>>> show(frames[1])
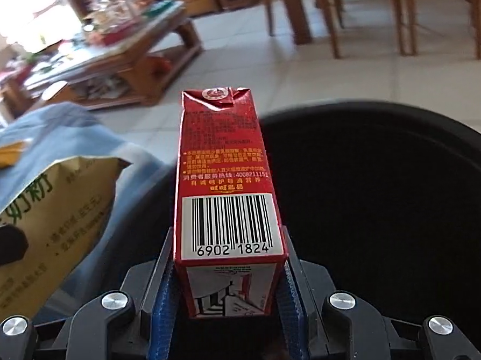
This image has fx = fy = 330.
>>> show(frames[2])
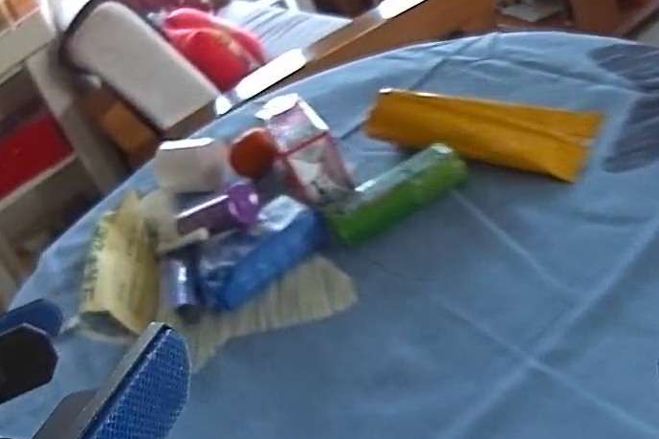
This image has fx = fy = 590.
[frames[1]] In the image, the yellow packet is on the left.
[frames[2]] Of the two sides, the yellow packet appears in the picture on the right.
